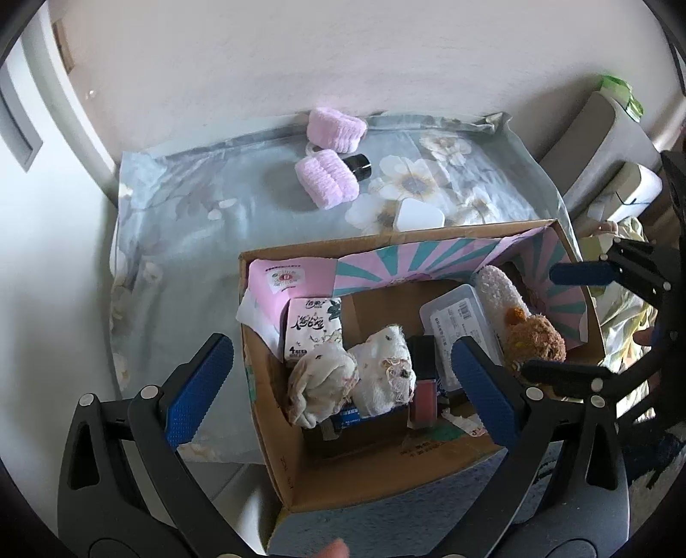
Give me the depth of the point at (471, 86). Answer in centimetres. 31.5 cm.
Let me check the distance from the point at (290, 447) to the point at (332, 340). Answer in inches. 3.8 in.
